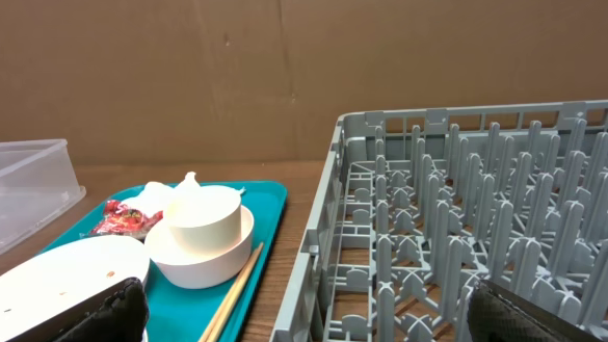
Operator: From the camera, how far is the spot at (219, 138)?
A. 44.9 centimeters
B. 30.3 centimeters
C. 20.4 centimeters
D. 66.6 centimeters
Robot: D
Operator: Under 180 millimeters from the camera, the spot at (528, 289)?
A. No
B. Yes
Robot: A
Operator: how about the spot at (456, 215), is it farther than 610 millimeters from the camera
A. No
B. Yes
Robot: A
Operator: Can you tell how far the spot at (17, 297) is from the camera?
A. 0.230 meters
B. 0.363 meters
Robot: B
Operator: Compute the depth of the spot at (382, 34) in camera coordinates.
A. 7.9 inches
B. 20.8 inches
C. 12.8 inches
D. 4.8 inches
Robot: B
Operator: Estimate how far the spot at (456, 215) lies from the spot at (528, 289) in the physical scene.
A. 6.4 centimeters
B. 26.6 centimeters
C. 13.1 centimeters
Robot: C
